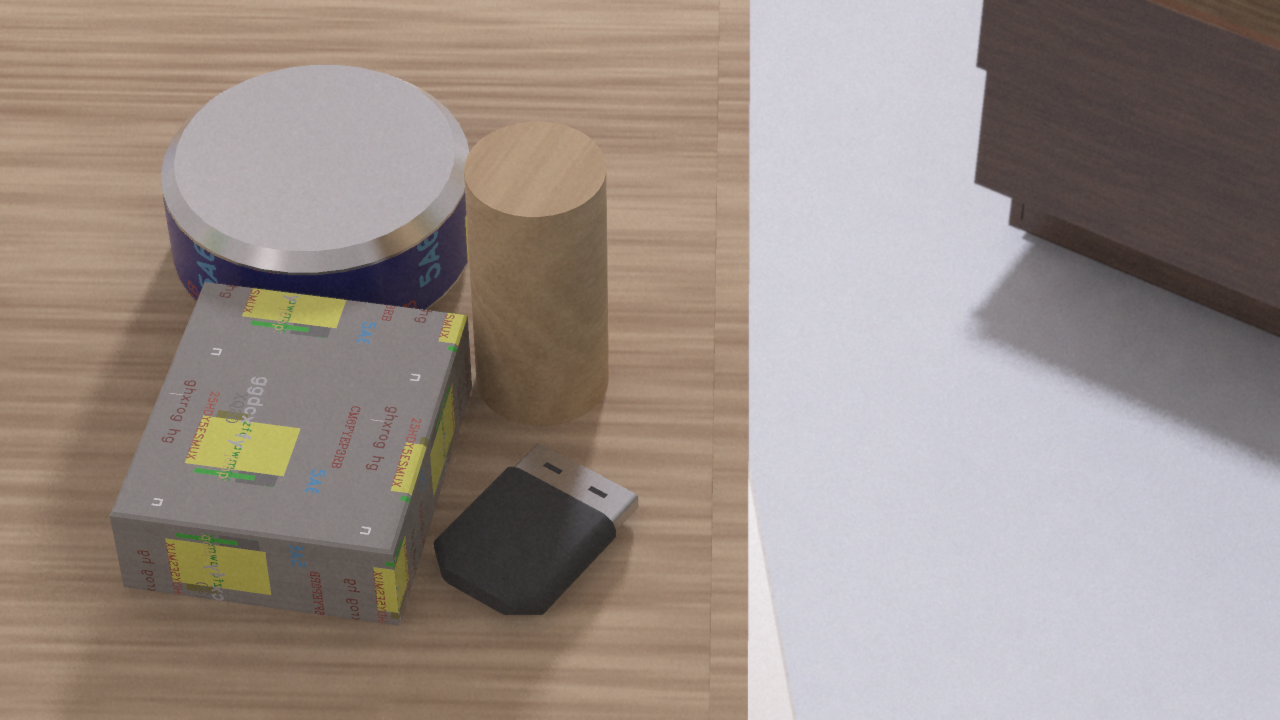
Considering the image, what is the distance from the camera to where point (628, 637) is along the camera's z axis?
72.5cm

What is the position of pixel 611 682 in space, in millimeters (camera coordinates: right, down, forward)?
(-7, 79, 715)

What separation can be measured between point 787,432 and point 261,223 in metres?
1.891

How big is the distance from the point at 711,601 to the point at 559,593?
3.8cm

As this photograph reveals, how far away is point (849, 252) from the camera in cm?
281.9

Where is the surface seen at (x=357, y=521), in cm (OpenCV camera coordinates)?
(-6.9, 4.0, 71.4)

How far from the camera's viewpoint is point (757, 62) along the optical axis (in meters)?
3.019

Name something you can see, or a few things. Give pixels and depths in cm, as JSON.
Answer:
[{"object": "can", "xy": [320, 189], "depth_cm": 78.9}, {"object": "cylinder", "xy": [538, 271], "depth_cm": 73.5}]

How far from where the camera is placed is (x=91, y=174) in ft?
2.773

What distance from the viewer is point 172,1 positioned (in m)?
0.901

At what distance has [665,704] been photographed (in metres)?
0.710

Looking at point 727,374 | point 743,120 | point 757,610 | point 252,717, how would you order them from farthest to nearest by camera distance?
point 757,610 > point 743,120 > point 727,374 > point 252,717

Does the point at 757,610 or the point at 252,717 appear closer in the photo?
the point at 252,717

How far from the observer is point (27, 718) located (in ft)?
2.321

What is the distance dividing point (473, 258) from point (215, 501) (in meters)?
0.091

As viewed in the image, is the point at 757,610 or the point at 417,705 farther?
the point at 757,610

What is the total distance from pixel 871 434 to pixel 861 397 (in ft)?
0.154

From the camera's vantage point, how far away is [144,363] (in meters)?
0.792
